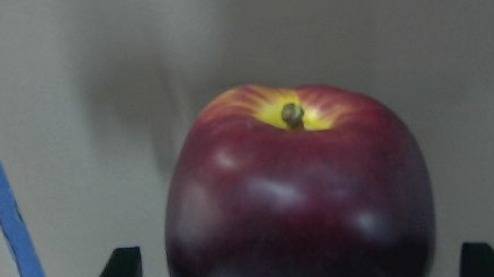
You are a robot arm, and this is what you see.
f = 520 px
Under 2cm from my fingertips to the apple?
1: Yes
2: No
2
